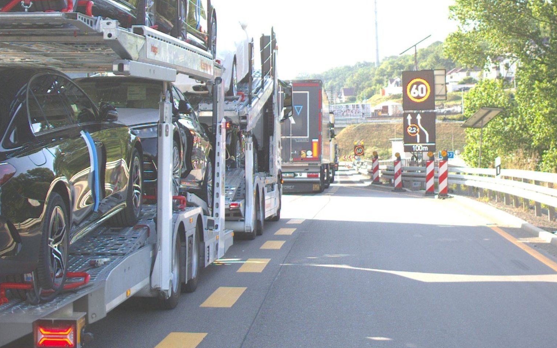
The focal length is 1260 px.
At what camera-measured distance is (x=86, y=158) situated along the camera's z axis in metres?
8.72

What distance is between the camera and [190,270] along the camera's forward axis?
11730 millimetres

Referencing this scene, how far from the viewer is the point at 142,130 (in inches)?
471

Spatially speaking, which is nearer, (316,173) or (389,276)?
(389,276)

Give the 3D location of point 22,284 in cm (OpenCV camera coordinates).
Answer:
(-153, 65, 747)

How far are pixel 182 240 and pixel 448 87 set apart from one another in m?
43.7

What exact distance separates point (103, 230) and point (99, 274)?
169cm

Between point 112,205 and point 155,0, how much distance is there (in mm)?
1874

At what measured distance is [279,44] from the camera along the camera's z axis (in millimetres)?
24775

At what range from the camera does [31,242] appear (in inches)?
287

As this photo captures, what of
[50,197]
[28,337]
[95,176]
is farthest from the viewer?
[95,176]

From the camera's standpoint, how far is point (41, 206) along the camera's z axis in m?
7.58

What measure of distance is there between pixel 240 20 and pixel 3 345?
13.8 m

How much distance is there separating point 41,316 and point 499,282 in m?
7.60

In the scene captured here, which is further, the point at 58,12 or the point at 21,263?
the point at 58,12

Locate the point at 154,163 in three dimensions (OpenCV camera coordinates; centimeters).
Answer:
(-117, -10, 1189)

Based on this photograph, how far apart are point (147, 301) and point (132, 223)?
2.18 feet

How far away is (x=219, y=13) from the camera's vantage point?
1640cm

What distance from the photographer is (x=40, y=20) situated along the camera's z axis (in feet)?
24.0

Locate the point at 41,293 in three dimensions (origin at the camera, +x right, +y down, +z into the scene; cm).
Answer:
(-141, 71, 746)

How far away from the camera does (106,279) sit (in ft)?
28.5

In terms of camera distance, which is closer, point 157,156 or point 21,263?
point 21,263

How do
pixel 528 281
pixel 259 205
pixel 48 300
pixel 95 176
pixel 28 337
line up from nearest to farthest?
pixel 28 337 → pixel 48 300 → pixel 95 176 → pixel 528 281 → pixel 259 205
